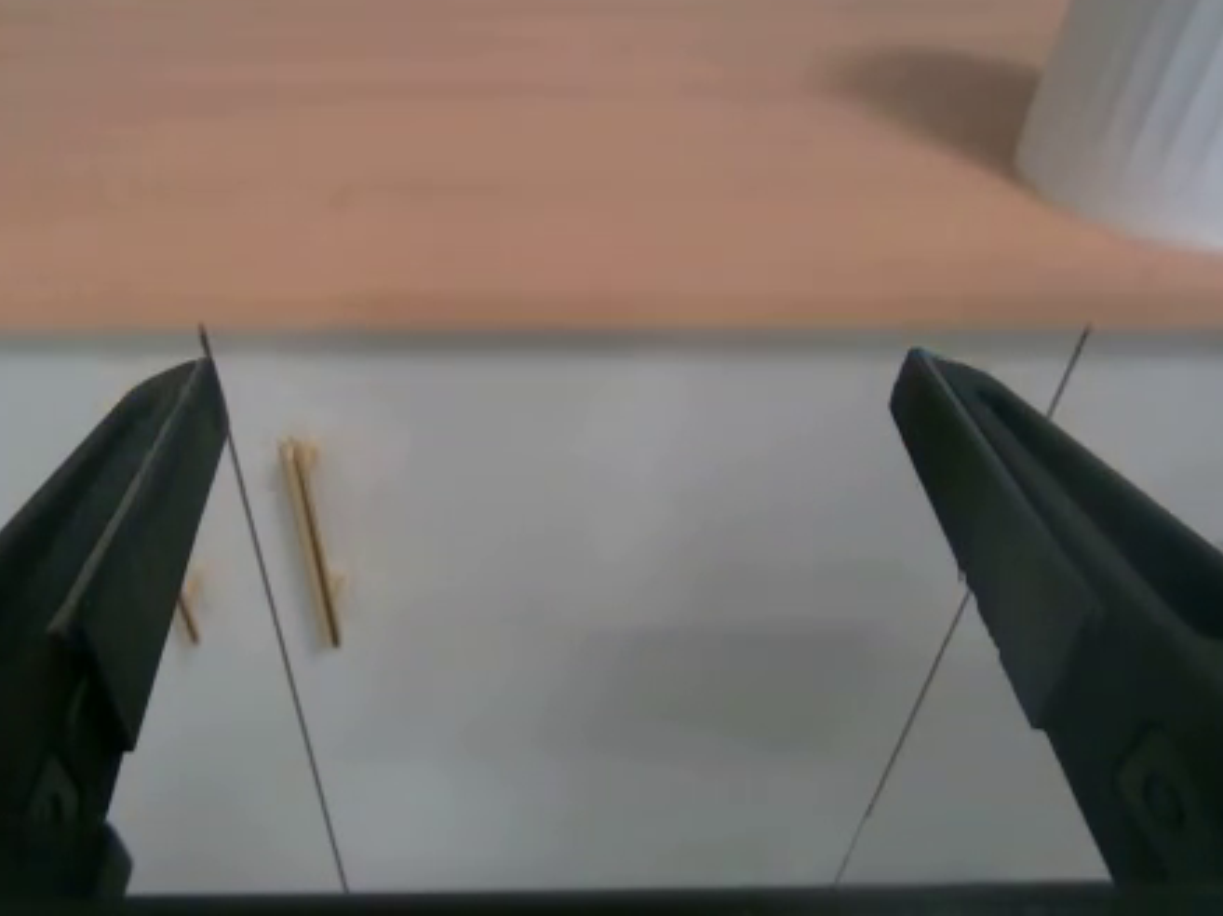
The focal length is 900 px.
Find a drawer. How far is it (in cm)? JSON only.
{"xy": [632, 543], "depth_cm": 47.5}
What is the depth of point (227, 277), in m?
0.393
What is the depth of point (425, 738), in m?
0.615
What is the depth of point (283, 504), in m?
0.452
